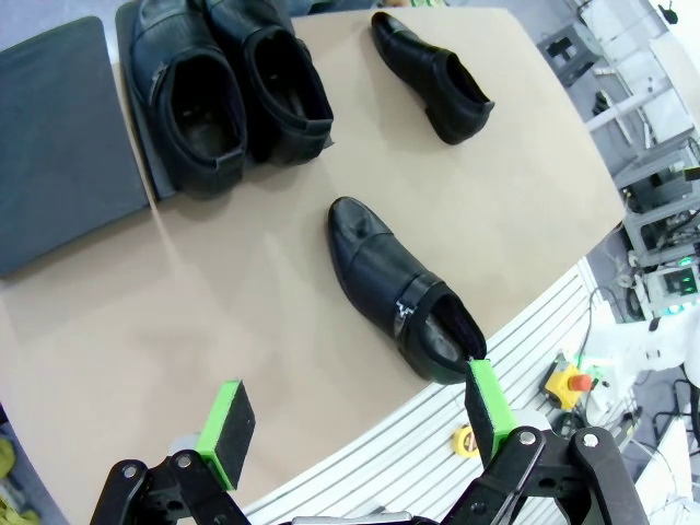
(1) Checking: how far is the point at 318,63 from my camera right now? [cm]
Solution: About 55.4 cm.
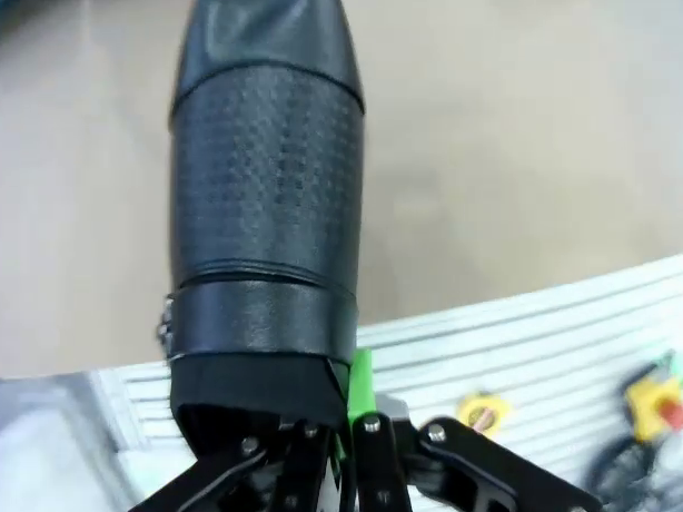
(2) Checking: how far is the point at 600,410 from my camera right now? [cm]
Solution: About 45.7 cm.
